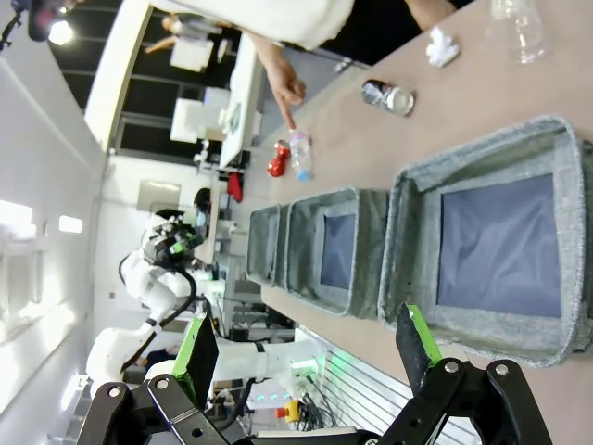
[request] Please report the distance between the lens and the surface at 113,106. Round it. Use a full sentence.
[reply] The depth of the surface at 113,106 is 5.27 m.
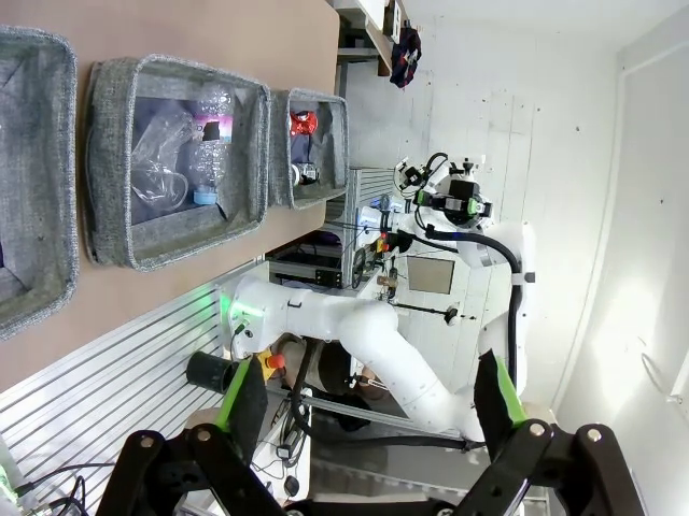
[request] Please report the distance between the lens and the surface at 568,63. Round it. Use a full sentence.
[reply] The depth of the surface at 568,63 is 2.81 m.
